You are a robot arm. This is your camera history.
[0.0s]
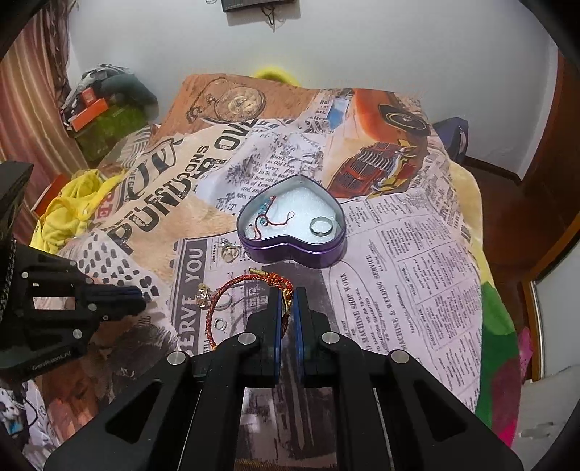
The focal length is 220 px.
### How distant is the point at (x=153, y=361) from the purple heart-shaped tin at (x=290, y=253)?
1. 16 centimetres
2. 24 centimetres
1

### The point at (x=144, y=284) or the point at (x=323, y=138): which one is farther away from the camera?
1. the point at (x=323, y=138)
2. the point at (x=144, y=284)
1

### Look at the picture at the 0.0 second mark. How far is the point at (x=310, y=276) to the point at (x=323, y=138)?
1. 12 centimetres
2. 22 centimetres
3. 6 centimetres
2

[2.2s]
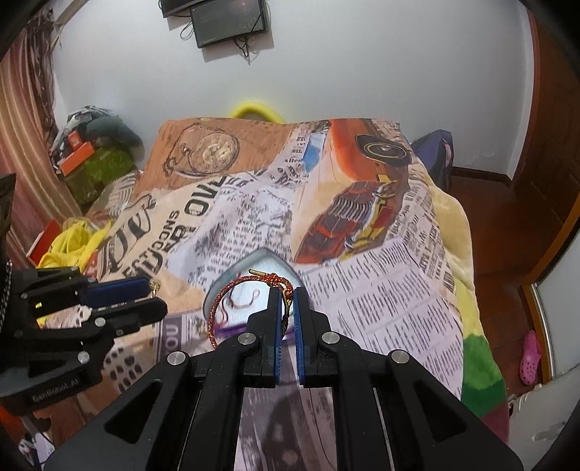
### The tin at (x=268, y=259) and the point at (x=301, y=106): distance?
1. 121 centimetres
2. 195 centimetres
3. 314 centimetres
1

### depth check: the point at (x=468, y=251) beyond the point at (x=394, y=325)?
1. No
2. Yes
2

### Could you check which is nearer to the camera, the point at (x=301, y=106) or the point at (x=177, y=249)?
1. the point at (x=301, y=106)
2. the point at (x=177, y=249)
2

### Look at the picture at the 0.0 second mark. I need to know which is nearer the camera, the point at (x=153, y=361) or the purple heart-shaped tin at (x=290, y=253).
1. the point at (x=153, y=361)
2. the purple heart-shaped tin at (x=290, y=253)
1

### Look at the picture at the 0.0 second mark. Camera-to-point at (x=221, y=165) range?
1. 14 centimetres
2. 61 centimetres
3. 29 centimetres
3

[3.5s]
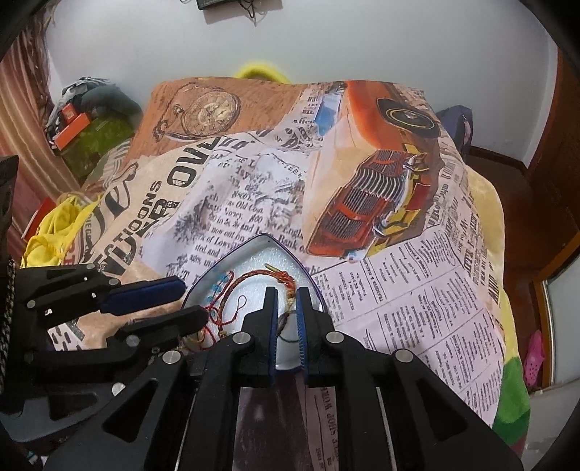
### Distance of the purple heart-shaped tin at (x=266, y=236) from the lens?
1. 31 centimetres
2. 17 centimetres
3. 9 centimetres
2

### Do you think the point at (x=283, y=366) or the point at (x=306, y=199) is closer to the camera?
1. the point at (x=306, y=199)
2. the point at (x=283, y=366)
2

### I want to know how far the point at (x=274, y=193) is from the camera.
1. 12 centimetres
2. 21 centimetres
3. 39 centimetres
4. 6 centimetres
2

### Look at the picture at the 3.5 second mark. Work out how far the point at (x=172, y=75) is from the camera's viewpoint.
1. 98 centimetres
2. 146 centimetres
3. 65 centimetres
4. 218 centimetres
1

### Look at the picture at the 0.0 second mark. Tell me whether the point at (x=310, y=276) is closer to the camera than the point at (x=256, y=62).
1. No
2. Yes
2

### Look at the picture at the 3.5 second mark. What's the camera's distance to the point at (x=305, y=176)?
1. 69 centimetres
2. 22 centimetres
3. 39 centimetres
2

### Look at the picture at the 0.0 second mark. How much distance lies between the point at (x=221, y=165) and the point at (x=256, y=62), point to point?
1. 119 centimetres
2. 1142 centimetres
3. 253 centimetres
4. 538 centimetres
1

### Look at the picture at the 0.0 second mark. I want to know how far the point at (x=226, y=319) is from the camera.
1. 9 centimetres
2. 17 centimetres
2

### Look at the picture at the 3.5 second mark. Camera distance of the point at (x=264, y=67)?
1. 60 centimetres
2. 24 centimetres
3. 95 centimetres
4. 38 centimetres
3

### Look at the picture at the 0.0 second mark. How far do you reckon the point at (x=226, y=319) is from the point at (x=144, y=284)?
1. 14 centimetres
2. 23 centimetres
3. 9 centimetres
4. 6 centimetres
3

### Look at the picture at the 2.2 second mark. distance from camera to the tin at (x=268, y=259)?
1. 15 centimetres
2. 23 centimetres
2

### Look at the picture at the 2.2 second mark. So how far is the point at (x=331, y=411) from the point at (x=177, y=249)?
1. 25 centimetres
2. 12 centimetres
1

